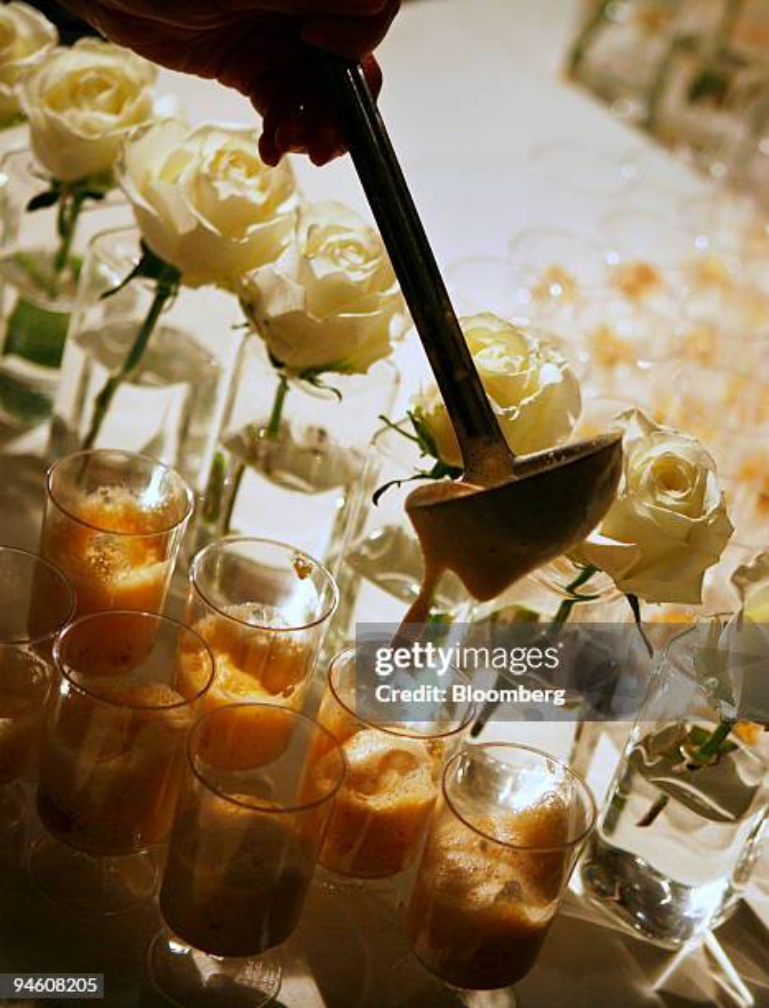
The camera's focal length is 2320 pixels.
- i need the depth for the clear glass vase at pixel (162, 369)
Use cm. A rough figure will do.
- It's roughly 101 cm from the lens.
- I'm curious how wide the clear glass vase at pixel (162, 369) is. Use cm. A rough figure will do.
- Roughly 8 cm.
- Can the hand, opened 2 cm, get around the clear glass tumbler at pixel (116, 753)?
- No.
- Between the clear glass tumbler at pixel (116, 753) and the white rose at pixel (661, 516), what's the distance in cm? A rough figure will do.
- approx 21 cm
